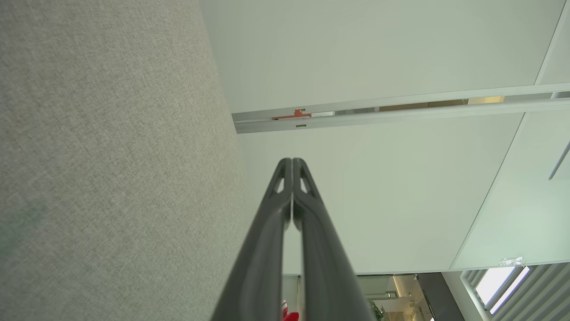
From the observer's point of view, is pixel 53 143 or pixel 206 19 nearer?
pixel 53 143

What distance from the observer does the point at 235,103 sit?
74.1 centimetres

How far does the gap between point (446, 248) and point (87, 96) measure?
1405mm

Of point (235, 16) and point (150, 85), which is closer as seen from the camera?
point (150, 85)

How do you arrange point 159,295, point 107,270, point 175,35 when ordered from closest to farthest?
point 107,270, point 159,295, point 175,35

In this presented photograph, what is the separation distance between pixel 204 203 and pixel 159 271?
0.097 m

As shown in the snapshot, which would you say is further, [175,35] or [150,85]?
[175,35]

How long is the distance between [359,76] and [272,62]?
272mm

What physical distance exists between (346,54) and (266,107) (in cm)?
29.6

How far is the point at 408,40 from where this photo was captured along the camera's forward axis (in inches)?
24.03

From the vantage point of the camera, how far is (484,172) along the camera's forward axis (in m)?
0.825

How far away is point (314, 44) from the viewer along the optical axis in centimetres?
63.2

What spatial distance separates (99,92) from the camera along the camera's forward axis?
0.508 feet

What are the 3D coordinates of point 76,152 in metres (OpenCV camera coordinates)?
(-0.137, -0.001, 0.137)

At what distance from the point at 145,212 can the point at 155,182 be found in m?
0.028

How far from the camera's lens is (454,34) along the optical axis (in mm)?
593

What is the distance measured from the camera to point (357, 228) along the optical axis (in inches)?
39.65

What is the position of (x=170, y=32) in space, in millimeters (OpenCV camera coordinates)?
(-130, -138, 244)

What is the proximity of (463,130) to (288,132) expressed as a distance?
611 millimetres

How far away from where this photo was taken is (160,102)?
0.217m

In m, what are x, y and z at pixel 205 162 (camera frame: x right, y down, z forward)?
(-0.107, 0.012, 0.296)

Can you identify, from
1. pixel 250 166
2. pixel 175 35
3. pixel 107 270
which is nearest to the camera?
pixel 107 270

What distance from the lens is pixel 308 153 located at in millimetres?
816
